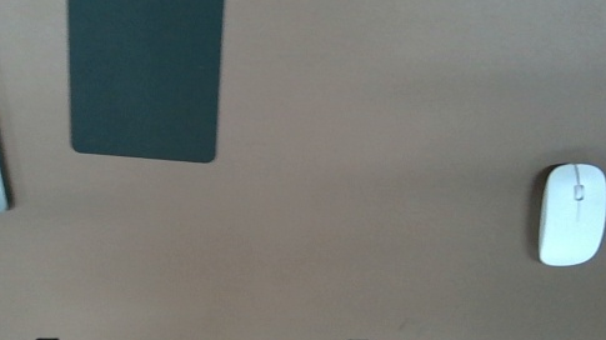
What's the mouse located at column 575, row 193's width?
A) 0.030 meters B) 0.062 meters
B
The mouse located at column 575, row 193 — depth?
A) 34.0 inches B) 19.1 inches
B
